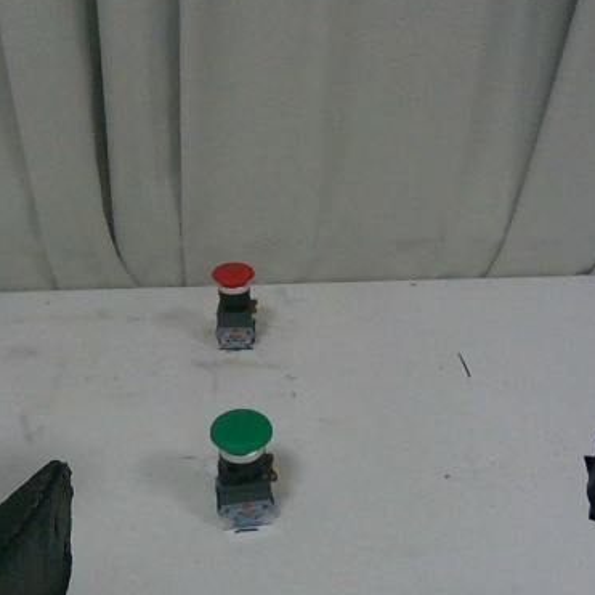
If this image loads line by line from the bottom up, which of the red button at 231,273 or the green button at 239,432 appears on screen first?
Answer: the green button
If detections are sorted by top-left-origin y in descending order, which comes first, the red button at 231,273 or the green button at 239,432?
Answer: the green button
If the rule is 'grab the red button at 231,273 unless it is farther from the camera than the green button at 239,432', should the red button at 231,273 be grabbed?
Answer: no
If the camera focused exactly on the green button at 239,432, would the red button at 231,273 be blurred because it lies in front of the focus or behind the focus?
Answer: behind the focus
